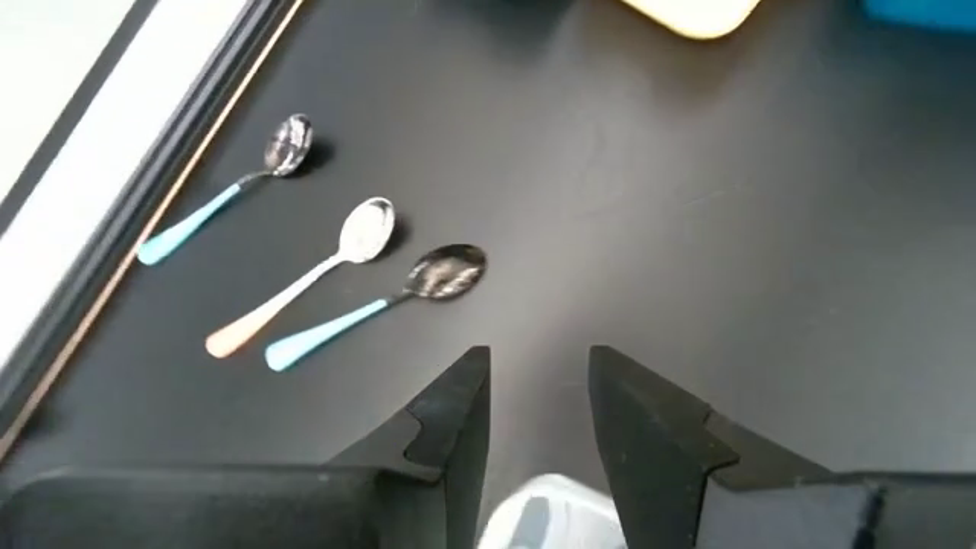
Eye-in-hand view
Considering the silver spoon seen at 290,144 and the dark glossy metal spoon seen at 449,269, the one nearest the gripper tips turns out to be the dark glossy metal spoon.
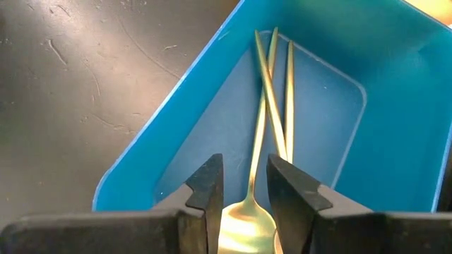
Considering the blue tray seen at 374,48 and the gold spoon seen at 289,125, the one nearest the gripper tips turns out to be the gold spoon.
